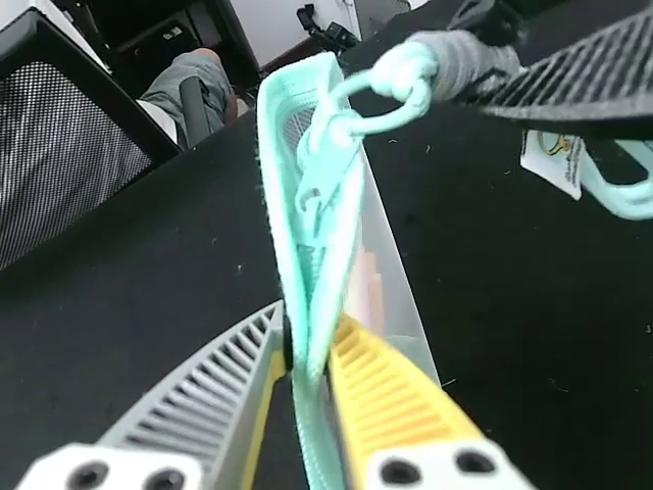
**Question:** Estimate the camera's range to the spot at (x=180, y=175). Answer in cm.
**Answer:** 49.9 centimetres

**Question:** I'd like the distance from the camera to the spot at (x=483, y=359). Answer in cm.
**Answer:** 29.5 centimetres

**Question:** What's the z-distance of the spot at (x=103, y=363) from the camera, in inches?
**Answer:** 15.2 inches

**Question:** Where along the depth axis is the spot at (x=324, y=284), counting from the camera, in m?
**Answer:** 0.122 metres

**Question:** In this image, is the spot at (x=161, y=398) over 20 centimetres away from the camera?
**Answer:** no

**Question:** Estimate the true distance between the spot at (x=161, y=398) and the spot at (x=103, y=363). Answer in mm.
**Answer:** 336 millimetres

